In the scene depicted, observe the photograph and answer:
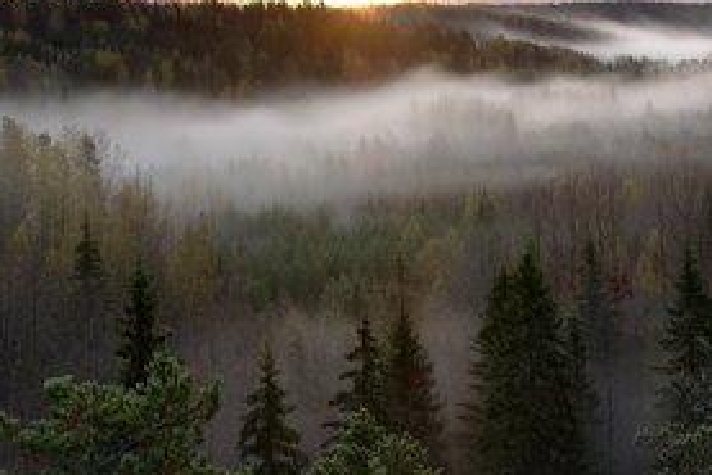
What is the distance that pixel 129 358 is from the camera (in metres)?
40.1

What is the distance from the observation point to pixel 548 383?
179ft

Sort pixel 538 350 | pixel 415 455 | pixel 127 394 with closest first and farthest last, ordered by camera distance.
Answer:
pixel 127 394 → pixel 415 455 → pixel 538 350

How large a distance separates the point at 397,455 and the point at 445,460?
108ft

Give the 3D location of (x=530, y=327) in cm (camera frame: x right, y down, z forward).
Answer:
(796, 408, 5467)

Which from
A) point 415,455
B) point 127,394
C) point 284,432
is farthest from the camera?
point 284,432

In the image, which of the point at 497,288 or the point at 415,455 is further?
the point at 497,288

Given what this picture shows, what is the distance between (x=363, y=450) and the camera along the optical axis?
2201 cm

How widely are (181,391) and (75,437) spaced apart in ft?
4.86

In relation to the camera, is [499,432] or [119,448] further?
[499,432]

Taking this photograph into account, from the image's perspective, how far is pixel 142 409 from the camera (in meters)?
14.5

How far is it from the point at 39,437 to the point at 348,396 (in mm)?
34154

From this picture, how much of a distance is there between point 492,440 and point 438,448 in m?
2.60

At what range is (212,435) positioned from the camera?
73.6 m

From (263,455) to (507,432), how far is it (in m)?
17.2

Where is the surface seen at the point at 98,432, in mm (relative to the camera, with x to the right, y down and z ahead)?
(-3011, 2285, 14373)

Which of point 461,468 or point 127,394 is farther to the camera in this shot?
point 461,468

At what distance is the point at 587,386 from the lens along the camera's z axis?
65.7m

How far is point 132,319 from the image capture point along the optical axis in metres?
42.2

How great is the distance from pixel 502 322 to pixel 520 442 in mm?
5463

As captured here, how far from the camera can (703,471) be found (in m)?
25.6

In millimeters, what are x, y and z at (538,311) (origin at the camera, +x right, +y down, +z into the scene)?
(8346, 3394, 54867)

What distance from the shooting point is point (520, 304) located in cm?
5528
